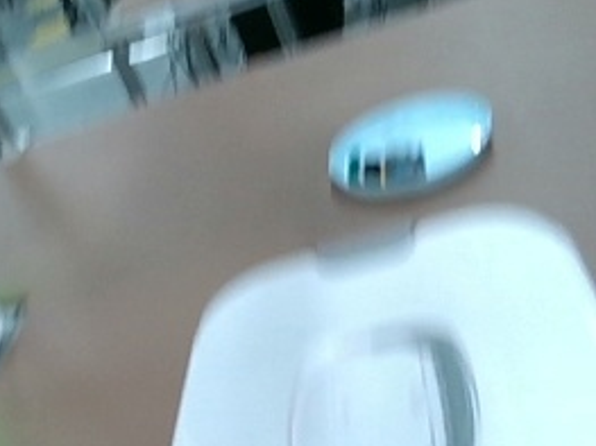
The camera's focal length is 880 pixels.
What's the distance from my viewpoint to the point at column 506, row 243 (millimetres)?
522 millimetres

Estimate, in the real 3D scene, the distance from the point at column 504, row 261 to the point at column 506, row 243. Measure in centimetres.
1.7 centimetres

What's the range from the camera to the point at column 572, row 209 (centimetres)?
83.0 centimetres

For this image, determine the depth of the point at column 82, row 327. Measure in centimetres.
93.0 centimetres

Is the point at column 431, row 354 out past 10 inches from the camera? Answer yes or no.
yes

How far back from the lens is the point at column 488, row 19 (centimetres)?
130.2 centimetres

